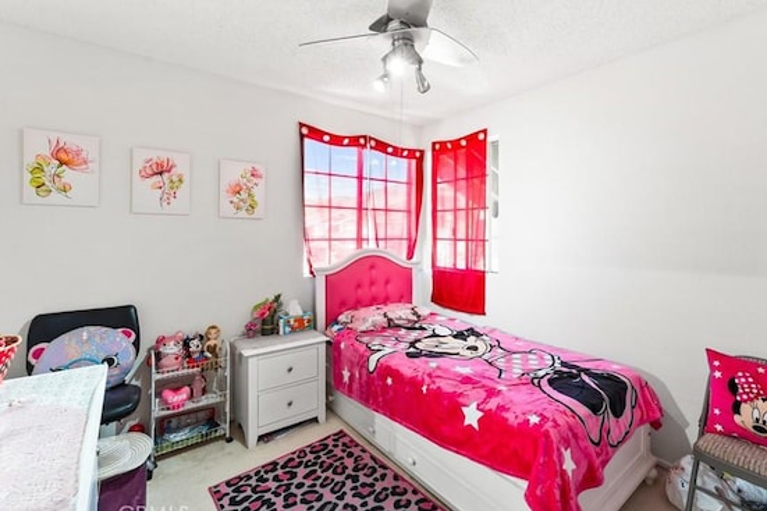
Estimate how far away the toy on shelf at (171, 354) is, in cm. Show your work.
Opposite edges: (169, 334), (169, 371)
Actual span ≈ 25.1 cm
Span in the image = 371 − 334 = 37 px
Focal length ≈ 370 px
Depth = focal length × actual span / span in the image = 370 × 25.1 / 37 = 251.0 cm
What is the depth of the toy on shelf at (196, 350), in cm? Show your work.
Opposite edges: (192, 334), (199, 366)
Actual span ≈ 22.7 cm
Span in the image = √((199 − 192)² + (366 − 334)²) = 33 px
Depth = focal length × actual span / span in the image = 370 × 22.7 / 33 = 254.5 cm
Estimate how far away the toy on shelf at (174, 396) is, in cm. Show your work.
Opposite edges: (161, 396), (191, 396)
Actual span ≈ 19.8 cm
Span in the image = 191 − 161 = 30 px
Depth = focal length × actual span / span in the image = 370 × 19.8 / 30 = 244.2 cm
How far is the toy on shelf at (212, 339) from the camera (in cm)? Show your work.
Opposite edges: (213, 324), (212, 358)
Actual span ≈ 24.4 cm
Span in the image = √((213 − 212)² + (358 − 324)²) = 34 px
Depth = focal length × actual span / span in the image = 370 × 24.4 / 34 = 265.5 cm
